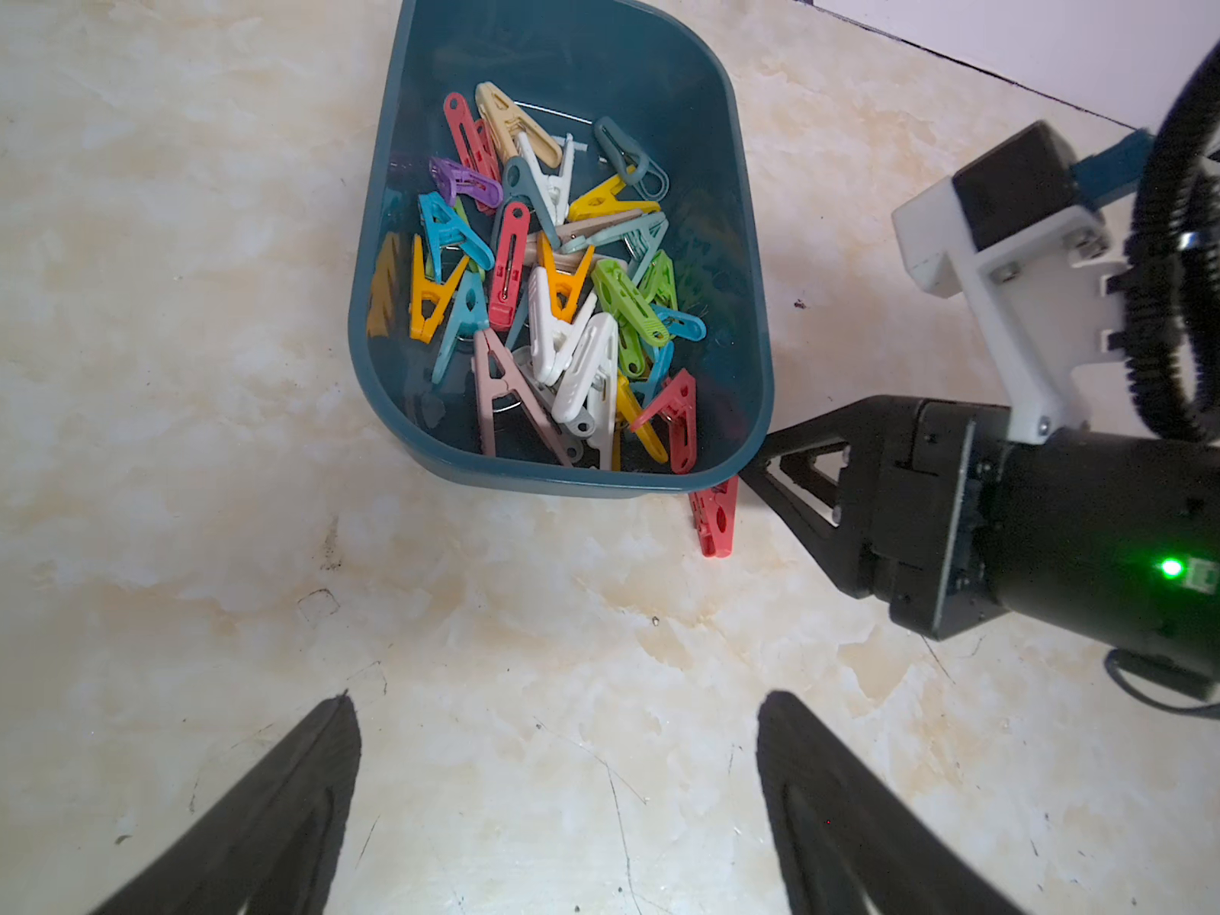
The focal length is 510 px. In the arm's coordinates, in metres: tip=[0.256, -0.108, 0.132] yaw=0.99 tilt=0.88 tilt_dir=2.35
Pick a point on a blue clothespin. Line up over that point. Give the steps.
Blue clothespin: at (446, 230)
Where the gripper would land: (474, 697)
Error right in the picture ≈ -0.027 m
Error up in the picture ≈ 0.185 m
Picture right, in the arm's axes = (cos(yaw), sin(yaw)) = (cos(0.99), sin(0.99)) = (0.549, 0.836)
Picture up, in the arm's axes = (-sin(yaw), cos(yaw)) = (-0.836, 0.549)
Move = error right * picture right + error up * picture up = -0.027 * (0.549, 0.836) + 0.185 * (-0.836, 0.549) = (-0.169, 0.079) m
New position = tip + move = (0.256, -0.108) + (-0.169, 0.079) = (0.087, -0.029) m
Distance to move = sqrt((-0.169)^2 + 0.079^2) = 0.187 m
Already lined up (within 0.02 m)? 0.187 >= 0.02, so no
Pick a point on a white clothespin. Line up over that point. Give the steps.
White clothespin: at (553, 335)
Where the gripper would land: (474, 697)
Error right in the picture ≈ 0.021 m
Error up in the picture ≈ 0.135 m
Picture right, in the arm's axes = (cos(yaw), sin(yaw)) = (cos(0.99), sin(0.99)) = (0.549, 0.836)
Picture up, in the arm's axes = (-sin(yaw), cos(yaw)) = (-0.836, 0.549)
Move = error right * picture right + error up * picture up = 0.021 * (0.549, 0.836) + 0.135 * (-0.836, 0.549) = (-0.101, 0.092) m
New position = tip + move = (0.256, -0.108) + (-0.101, 0.092) = (0.155, -0.016) m
Distance to move = sqrt((-0.101)^2 + 0.092^2) = 0.137 m
Already lined up (within 0.02 m)? 0.137 >= 0.02, so no
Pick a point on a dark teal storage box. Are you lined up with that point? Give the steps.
Dark teal storage box: at (588, 59)
Where the gripper would land: (474, 697)
Error right in the picture ≈ 0.040 m
Error up in the picture ≈ 0.303 m
Picture right, in the arm's axes = (cos(yaw), sin(yaw)) = (cos(0.99), sin(0.99)) = (0.549, 0.836)
Picture up, in the arm's axes = (-sin(yaw), cos(yaw)) = (-0.836, 0.549)
Move = error right * picture right + error up * picture up = 0.040 * (0.549, 0.836) + 0.303 * (-0.836, 0.549) = (-0.231, 0.200) m
New position = tip + move = (0.256, -0.108) + (-0.231, 0.200) = (0.025, 0.092) m
Distance to move = sqrt((-0.231)^2 + 0.200^2) = 0.306 m
Lined up (within 0.02 m)? 0.306 >= 0.02, so no
